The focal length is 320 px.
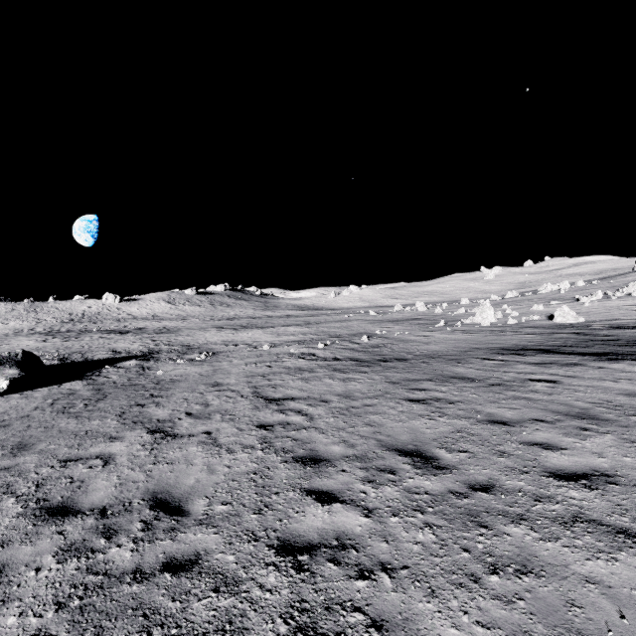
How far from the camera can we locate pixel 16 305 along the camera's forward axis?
66062 mm

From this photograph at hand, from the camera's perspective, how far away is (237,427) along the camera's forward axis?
776cm

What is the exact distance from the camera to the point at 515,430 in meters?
6.41

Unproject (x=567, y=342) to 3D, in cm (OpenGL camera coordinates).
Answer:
(1235, -120, -1571)

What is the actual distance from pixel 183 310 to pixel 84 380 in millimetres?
58762

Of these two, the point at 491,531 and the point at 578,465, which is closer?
the point at 491,531

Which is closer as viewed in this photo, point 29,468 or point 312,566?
point 312,566

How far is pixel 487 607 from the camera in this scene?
113 inches

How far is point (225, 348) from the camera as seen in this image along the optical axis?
24.4 meters

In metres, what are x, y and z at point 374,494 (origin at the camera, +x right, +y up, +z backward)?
(0.82, -2.59, -4.67)

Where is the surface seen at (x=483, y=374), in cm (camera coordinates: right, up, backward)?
(569, -193, -1095)

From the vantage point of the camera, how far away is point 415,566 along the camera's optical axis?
336 centimetres

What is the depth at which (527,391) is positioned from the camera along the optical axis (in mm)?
8812

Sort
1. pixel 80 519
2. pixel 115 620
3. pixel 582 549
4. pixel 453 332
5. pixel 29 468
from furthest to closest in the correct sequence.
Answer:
pixel 453 332 → pixel 29 468 → pixel 80 519 → pixel 582 549 → pixel 115 620

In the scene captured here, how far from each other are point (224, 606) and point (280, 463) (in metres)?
2.74

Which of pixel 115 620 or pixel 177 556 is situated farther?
pixel 177 556

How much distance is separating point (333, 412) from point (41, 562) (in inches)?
229

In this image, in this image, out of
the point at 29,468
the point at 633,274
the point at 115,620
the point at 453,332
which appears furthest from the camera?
the point at 633,274

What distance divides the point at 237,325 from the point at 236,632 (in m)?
41.0

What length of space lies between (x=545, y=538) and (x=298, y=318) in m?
45.4

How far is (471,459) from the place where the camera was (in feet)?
17.8

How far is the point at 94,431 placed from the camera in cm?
843

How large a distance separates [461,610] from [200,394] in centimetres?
1017
